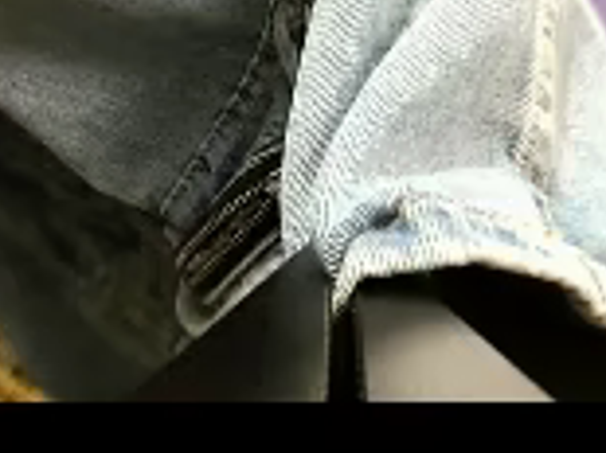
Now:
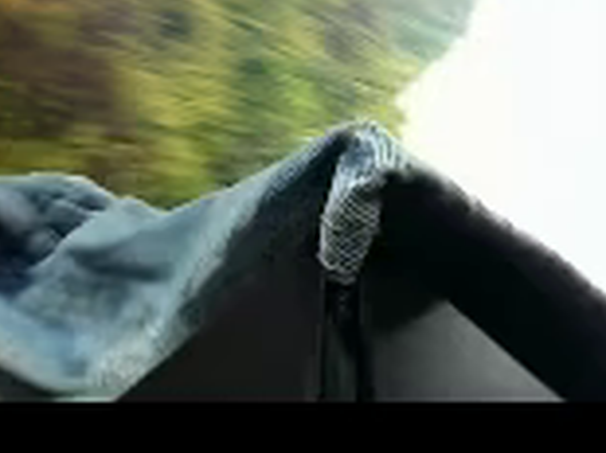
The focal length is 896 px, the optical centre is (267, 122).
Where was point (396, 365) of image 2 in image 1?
on the gripper
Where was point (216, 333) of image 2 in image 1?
on the gripper
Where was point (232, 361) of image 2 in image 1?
on the gripper
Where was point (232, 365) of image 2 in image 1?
on the gripper
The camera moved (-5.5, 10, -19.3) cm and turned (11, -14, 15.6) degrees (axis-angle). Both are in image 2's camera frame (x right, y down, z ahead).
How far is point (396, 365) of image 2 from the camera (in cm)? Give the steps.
Match in image 1: it moves with the camera, so can't triangulate
Estimated depth: about 11.2 cm
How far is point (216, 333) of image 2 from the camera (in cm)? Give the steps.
Match in image 1: it moves with the camera, so can't triangulate
Estimated depth: about 11.9 cm
